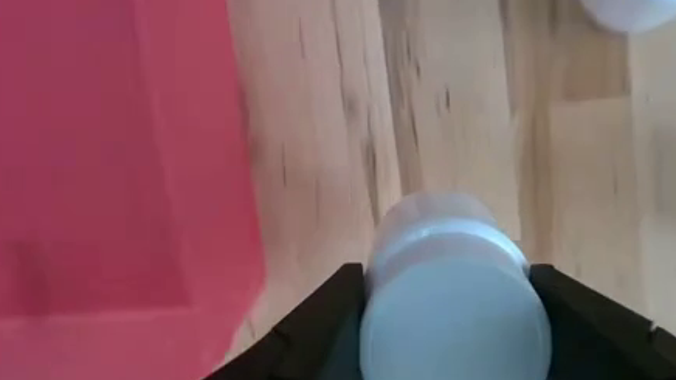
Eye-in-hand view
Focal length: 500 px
Calculate the distance from the surface at [439, 78] to the white-capped pill bottle at [456, 352]. I need it in millimeters. No need to be exact.
Answer:
123 millimeters
Please estimate how far the surface at [455, 157] lies from the surface at [562, 81]. I need it in millimeters. No need to be exact.
Answer:
48 millimeters
Which would the camera see as farther away: the surface at [439, 78] or the white-capped pill bottle at [456, 352]?
Answer:
the surface at [439, 78]
